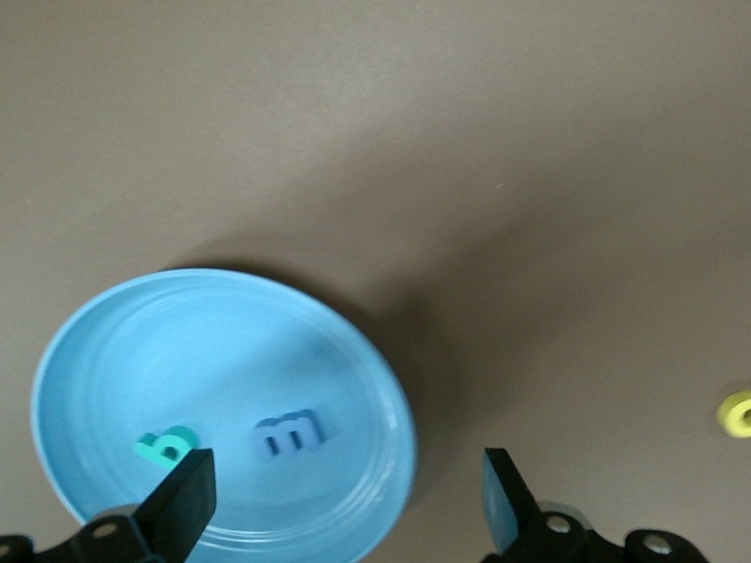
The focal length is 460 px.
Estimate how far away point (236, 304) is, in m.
0.227
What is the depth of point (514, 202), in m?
0.216
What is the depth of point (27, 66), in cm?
20.4
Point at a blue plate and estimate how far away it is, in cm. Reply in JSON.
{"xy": [82, 353], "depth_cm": 23.1}
